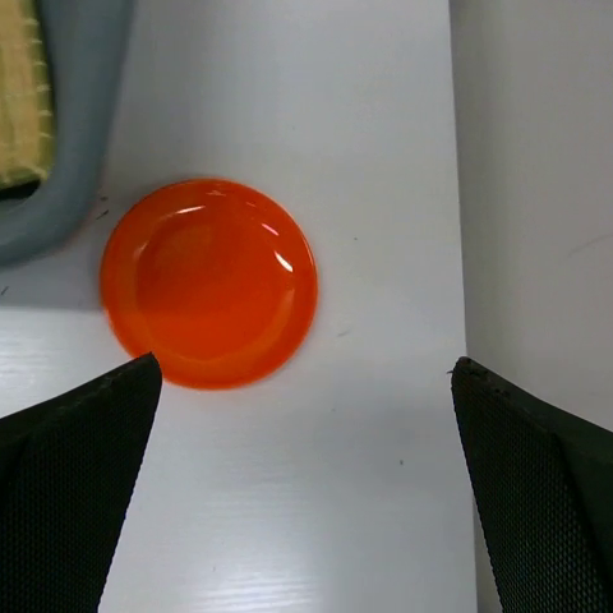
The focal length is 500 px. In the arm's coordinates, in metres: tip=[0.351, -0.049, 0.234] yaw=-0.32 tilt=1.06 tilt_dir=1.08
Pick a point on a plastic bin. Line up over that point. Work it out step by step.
Plastic bin: at (84, 31)
Going straight down, the gripper lands at: (227, 377)
Offset right in the picture ≈ -0.084 m
Offset up in the picture ≈ 0.150 m
Picture right, in the arm's axes = (cos(yaw), sin(yaw)) = (cos(-0.32), sin(-0.32)) = (0.949, -0.315)
Picture up, in the arm's axes = (-sin(yaw), cos(yaw)) = (0.315, 0.949)
Move = offset right * picture right + offset up * picture up = -0.084 * (0.949, -0.315) + 0.150 * (0.315, 0.949) = (-0.032, 0.169) m
Target = tip + move = (0.351, -0.049) + (-0.032, 0.169) = (0.319, 0.120) m
Distance to move = sqrt((-0.032)^2 + 0.169^2) = 0.172 m
Lined up already (within 0.02 m)? 0.172 >= 0.02, so no
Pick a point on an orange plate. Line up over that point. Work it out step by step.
Orange plate: at (208, 284)
Going straight down, the gripper lands at: (227, 377)
Offset right in the picture ≈ -0.015 m
Offset up in the picture ≈ 0.068 m
Picture right, in the arm's axes = (cos(yaw), sin(yaw)) = (cos(-0.32), sin(-0.32)) = (0.949, -0.315)
Picture up, in the arm's axes = (-sin(yaw), cos(yaw)) = (0.315, 0.949)
Move = offset right * picture right + offset up * picture up = -0.015 * (0.949, -0.315) + 0.068 * (0.315, 0.949) = (0.007, 0.069) m
Target = tip + move = (0.351, -0.049) + (0.007, 0.069) = (0.358, 0.020) m
Distance to move = sqrt(0.007^2 + 0.069^2) = 0.069 m
Lined up already (within 0.02 m)? 0.069 >= 0.02, so no
